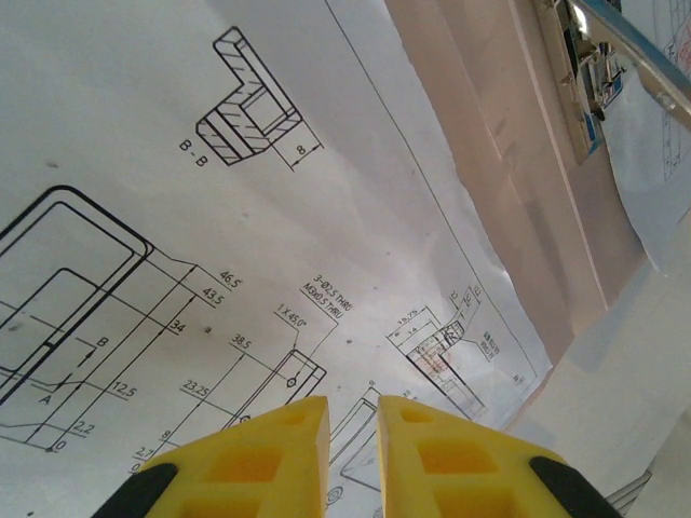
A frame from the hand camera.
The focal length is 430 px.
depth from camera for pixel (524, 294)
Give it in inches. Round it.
That's 7 inches.
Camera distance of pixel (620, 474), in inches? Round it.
Roughly 18 inches from the viewpoint.
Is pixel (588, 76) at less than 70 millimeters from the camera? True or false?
False.
